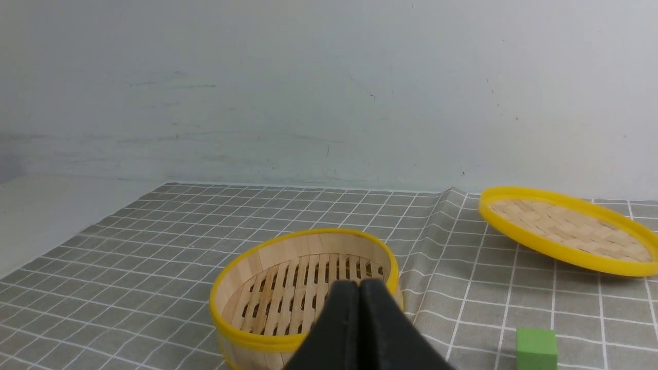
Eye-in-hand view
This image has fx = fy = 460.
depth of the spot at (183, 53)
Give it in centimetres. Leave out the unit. 86.9
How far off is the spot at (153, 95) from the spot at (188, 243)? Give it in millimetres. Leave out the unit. 344
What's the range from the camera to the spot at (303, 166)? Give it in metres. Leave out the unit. 0.893
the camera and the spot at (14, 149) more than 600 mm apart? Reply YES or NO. YES
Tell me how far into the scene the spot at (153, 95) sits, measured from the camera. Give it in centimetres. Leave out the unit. 93.5
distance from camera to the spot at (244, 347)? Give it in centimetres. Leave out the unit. 40.8
